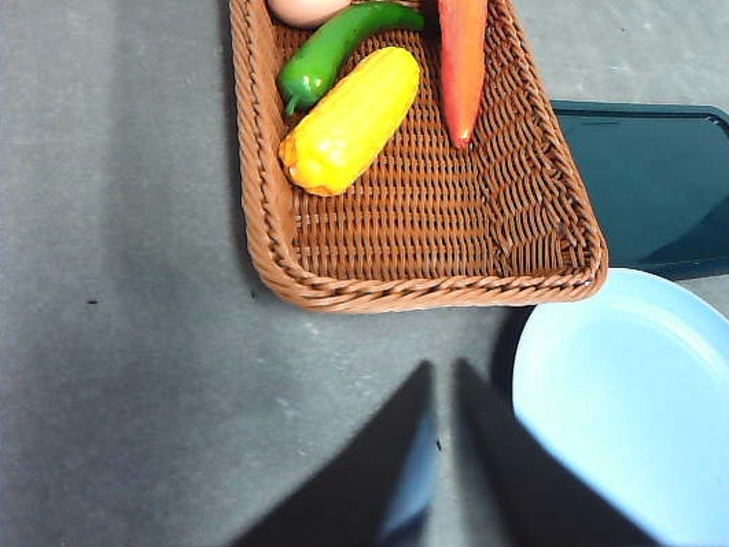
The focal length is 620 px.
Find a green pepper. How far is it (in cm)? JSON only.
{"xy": [308, 74], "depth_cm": 37.1}
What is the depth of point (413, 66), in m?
0.400
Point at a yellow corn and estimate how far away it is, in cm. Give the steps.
Pixel: (345, 132)
Edges: (327, 94), (382, 147)
Size in the image = √((382 − 327)² + (147 − 94)²) = 76 px
Physical size ≈ 4.2 cm
Depth = focal length × physical size / size in the image = 620 × 4.2 / 76 = 34.3 cm
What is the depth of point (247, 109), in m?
0.313
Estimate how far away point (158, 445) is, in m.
0.277
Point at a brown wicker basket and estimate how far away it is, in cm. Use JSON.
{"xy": [488, 224], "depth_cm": 40.3}
